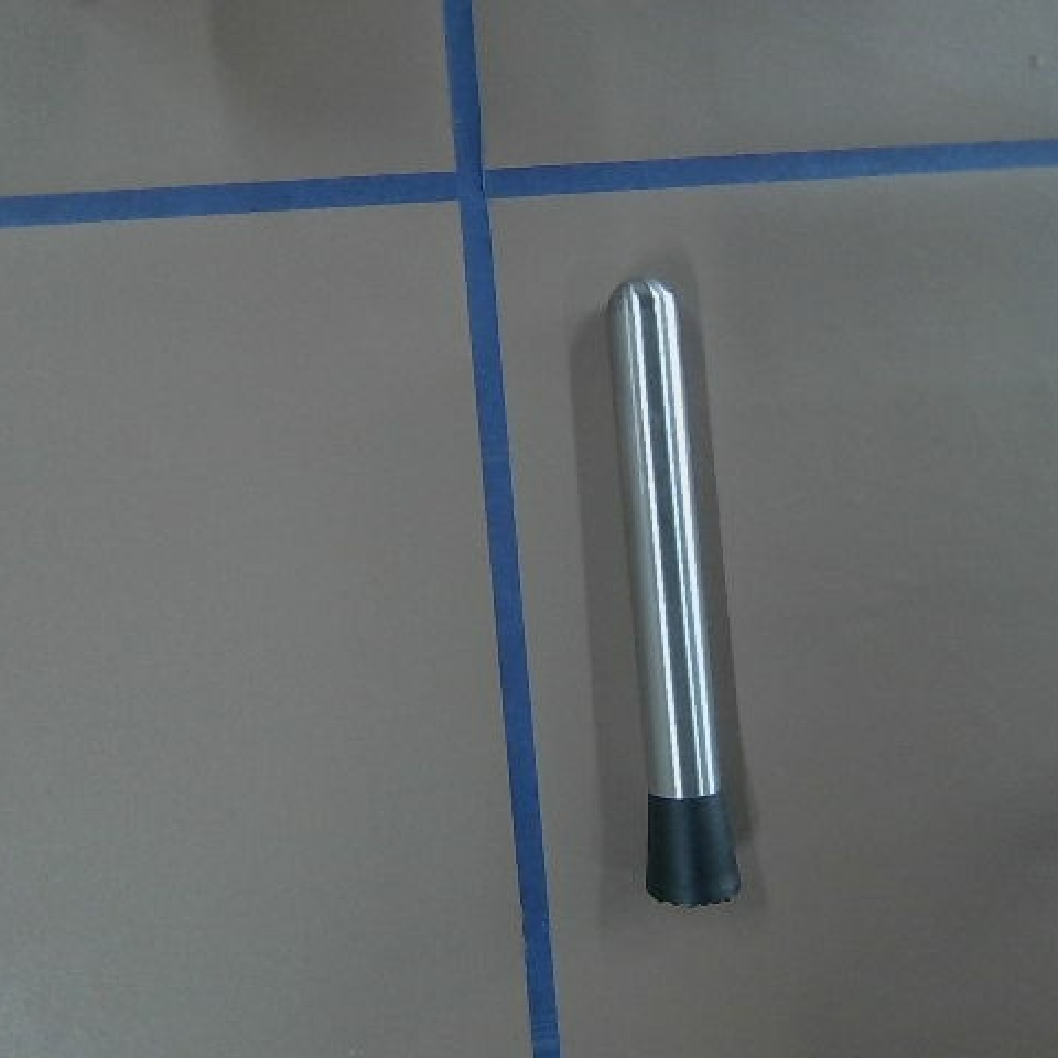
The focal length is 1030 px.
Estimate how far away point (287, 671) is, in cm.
34.7
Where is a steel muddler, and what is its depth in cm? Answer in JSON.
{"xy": [673, 598], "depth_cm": 34.4}
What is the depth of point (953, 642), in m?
0.371
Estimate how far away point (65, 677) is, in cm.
33.9
